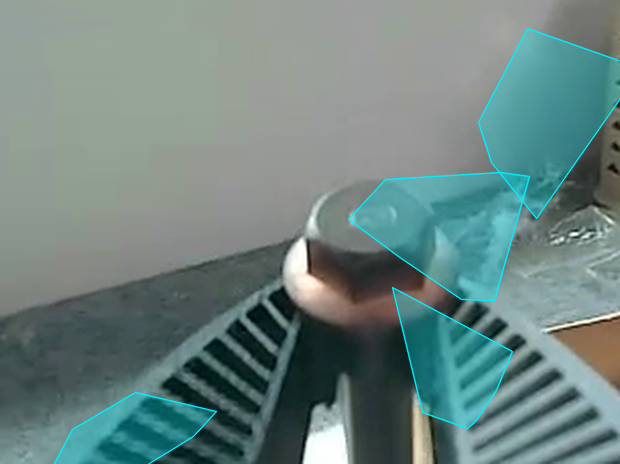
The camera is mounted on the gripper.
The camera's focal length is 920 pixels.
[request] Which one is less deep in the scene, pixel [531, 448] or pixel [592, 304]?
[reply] pixel [531, 448]
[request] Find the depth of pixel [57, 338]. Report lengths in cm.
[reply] 51.0
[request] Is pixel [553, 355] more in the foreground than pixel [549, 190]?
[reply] Yes.
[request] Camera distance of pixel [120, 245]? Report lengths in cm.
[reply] 54.8
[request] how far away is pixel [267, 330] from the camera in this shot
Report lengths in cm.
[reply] 12.3
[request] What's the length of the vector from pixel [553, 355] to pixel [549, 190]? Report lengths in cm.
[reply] 59.2
